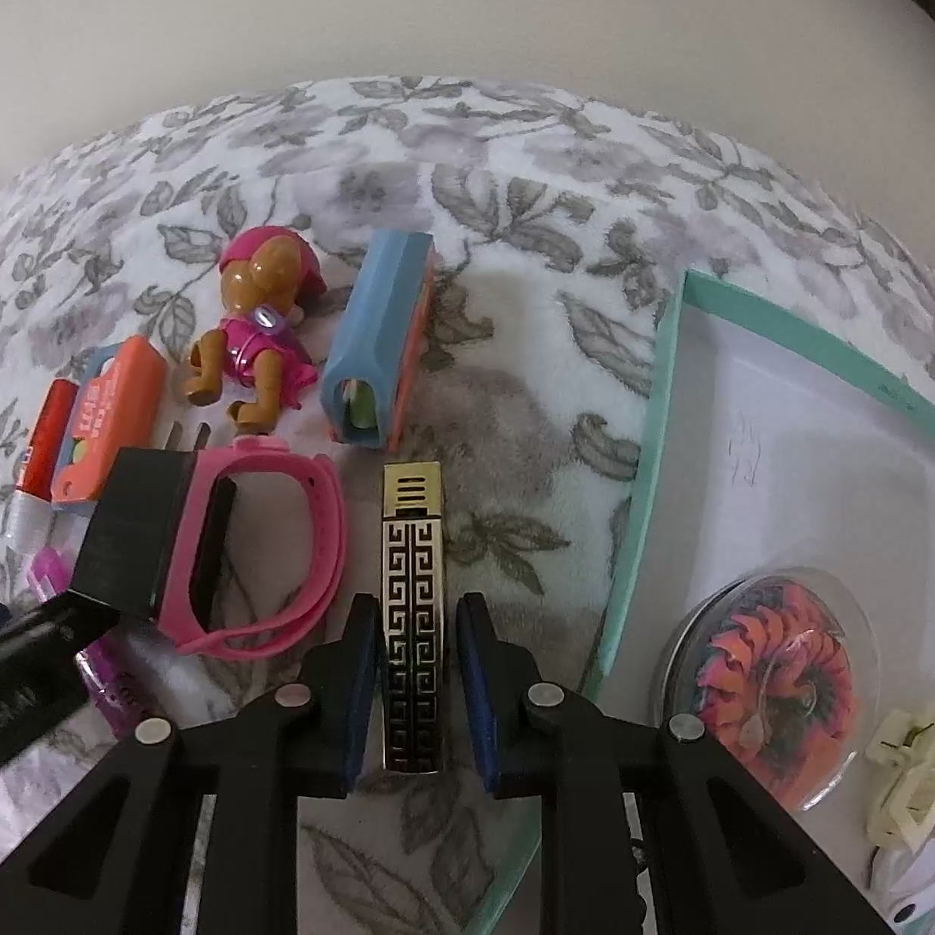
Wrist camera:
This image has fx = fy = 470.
### If the toy dog stays put and the gold-and-black patterned lighter is nudged sideways toward it, is the gold-and-black patterned lighter nudged right or left?
left

### If the wrist rolled 180 degrees so the camera is upside down, would the gold-and-black patterned lighter show up to the left or right of the pink watch?
left

### The pink watch lands on which side, right or left, if the image is flipped side-to-side?
right

